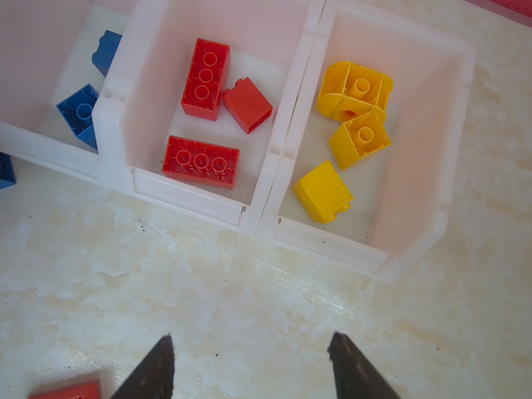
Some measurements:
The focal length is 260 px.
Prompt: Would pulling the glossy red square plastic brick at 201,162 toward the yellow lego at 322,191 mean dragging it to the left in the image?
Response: no

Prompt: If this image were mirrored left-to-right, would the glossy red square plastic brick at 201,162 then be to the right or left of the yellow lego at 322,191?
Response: right

